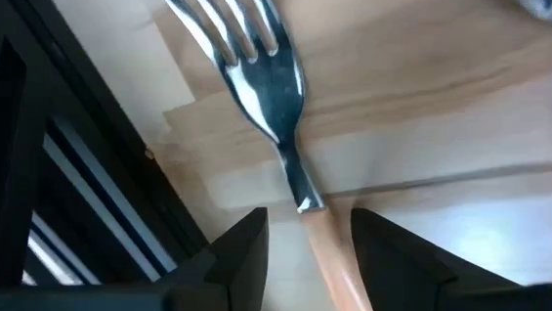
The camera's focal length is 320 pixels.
(1) Of the surface at (306, 295) and the surface at (331, 165), which sits deeper in the scene? Use a full sentence.
Solution: Comparing the surface at (306, 295) with the surface at (331, 165), the object at greater depth is the surface at (306, 295).
(2) Of the surface at (303, 215) and the surface at (228, 4), which sits deeper in the scene? Use a full sentence.
Solution: Comparing the surface at (303, 215) with the surface at (228, 4), the object at greater depth is the surface at (303, 215).
(3) Of the surface at (330, 158) and the surface at (451, 68), which sits deeper in the scene? Use a full sentence.
Solution: Comparing the surface at (330, 158) with the surface at (451, 68), the object at greater depth is the surface at (330, 158).
(4) At what distance from the camera does the surface at (233, 39) appear in inches? Use a full sentence.
Solution: Relative to the camera, the surface at (233, 39) sits at a depth of 3.7 inches.
(5) Report the point-to-point distance between the surface at (331, 165) and the surface at (303, 215). [inches] Use a full sentence.
Solution: The surface at (331, 165) and the surface at (303, 215) sit about 0.9 inches from each other.
